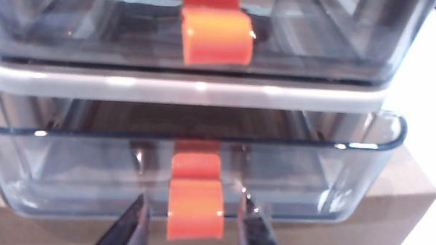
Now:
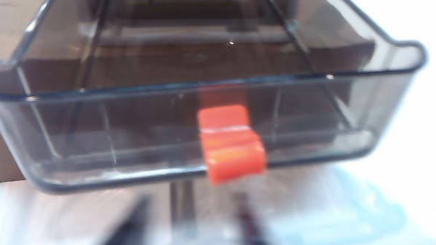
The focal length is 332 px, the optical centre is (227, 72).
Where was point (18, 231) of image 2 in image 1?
out of view
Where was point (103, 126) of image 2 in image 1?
moved
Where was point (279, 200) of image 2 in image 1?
out of view
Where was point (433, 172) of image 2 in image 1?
out of view
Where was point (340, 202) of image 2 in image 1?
out of view
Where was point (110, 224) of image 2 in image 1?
out of view
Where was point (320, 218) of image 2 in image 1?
out of view
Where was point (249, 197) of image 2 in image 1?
out of view
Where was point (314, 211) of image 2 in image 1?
out of view
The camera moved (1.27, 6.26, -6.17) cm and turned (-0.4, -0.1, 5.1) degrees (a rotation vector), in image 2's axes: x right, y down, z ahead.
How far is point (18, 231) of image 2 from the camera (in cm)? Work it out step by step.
In image 1: out of view, so can't triangulate
Depth ≈ 19.5 cm
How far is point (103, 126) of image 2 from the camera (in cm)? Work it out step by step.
In image 1: it moved, so can't triangulate
Depth ≈ 11.7 cm
